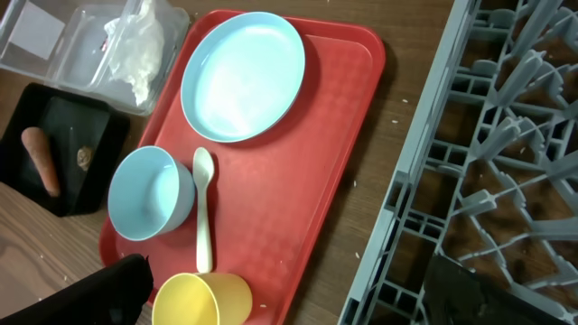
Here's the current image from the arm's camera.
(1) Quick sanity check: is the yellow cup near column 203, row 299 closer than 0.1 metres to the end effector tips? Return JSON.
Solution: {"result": false}
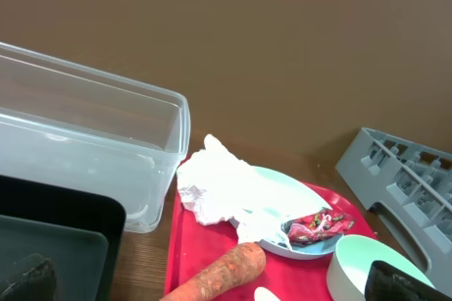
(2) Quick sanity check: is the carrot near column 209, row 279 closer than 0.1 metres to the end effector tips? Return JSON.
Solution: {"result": false}
